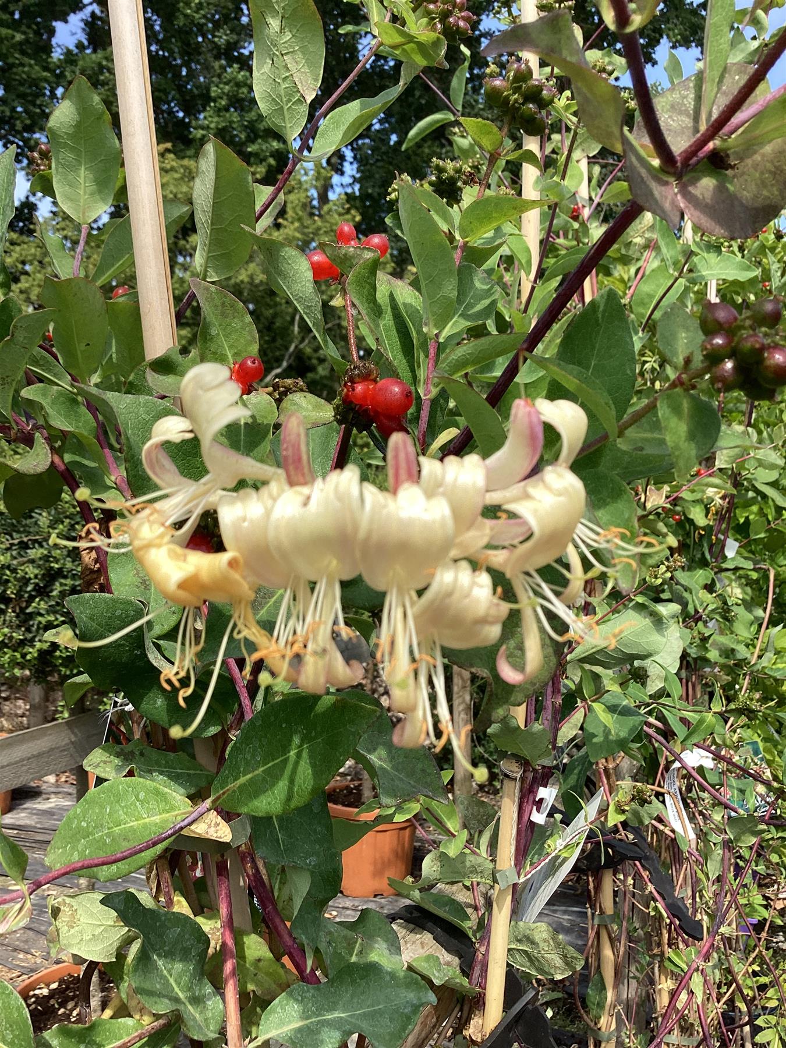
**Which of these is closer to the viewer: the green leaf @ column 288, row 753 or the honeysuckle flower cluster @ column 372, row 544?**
the honeysuckle flower cluster

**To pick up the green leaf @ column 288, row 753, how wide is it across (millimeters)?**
25 mm

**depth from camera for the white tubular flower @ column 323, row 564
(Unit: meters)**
0.22 m

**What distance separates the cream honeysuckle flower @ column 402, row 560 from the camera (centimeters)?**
21 cm

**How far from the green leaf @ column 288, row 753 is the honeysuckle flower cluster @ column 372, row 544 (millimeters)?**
109 mm

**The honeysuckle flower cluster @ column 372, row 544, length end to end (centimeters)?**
10 cm

